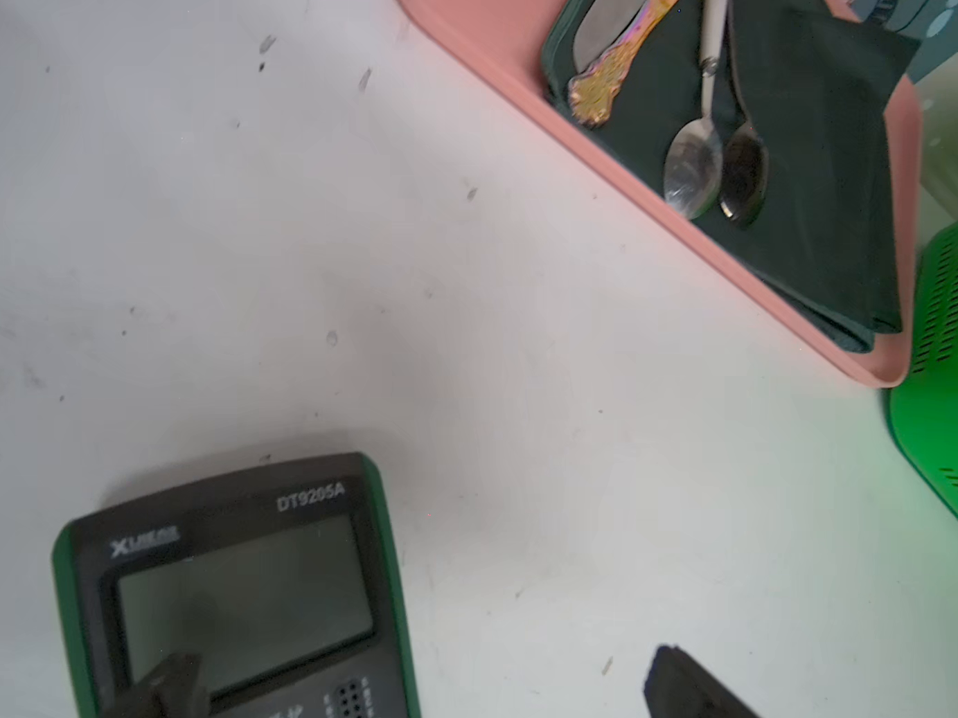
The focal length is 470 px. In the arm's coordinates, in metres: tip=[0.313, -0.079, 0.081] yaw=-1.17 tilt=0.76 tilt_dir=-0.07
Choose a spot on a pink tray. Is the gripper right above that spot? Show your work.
Pink tray: pixel (494, 32)
Where the gripper would land: (366, 619)
Gap right in the picture ≈ 0.065 m
Gap up in the picture ≈ 0.242 m
Picture right, in the arm's axes = (cos(yaw), sin(yaw)) = (cos(-1.17), sin(-1.17)) = (0.390, -0.921)
Picture up, in the arm's axes = (-sin(yaw), cos(yaw)) = (0.921, 0.390)
Move = gap right × picture right + gap up × picture up = 0.065 × (0.390, -0.921) + 0.242 × (0.921, 0.390) = (0.248, 0.035) m
Target = tip + move = (0.313, -0.079) + (0.248, 0.035) = (0.561, -0.044) m
Distance to move = √(0.248² + 0.035²) = 0.250 m
Lined up (within 0.02 m)? 0.250 ≥ 0.02, so no
